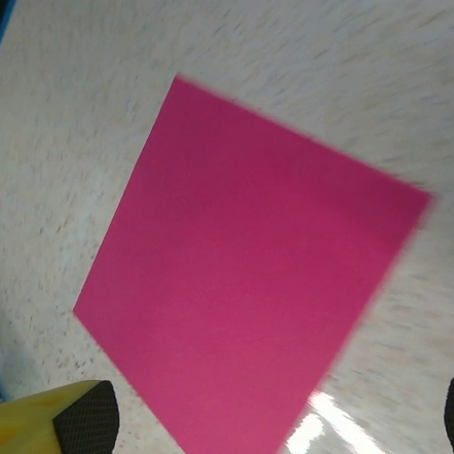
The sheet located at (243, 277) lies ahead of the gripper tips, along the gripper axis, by 4.8 inches.
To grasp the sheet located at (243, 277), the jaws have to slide left.
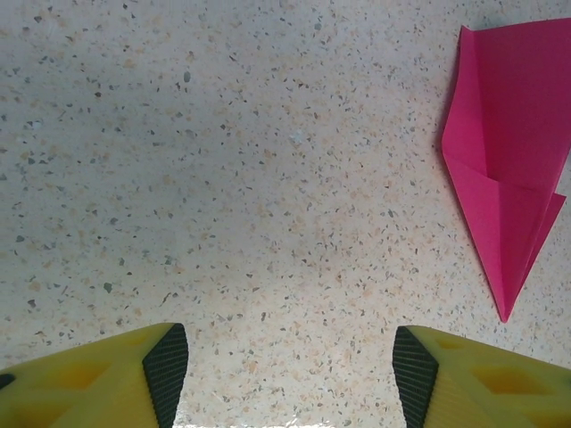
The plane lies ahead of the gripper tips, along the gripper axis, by 6.2 inches.
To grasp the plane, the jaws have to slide right.
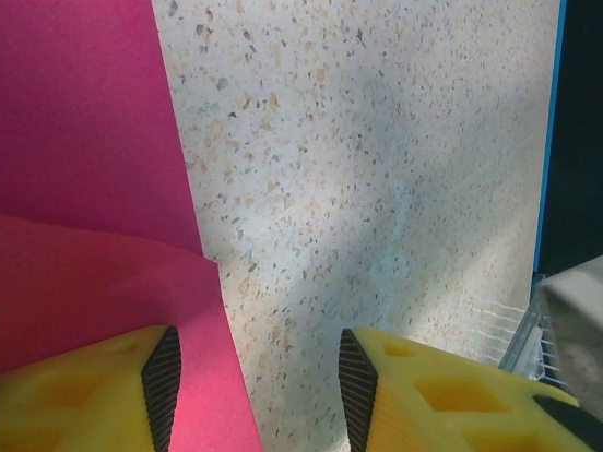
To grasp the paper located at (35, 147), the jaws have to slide left.
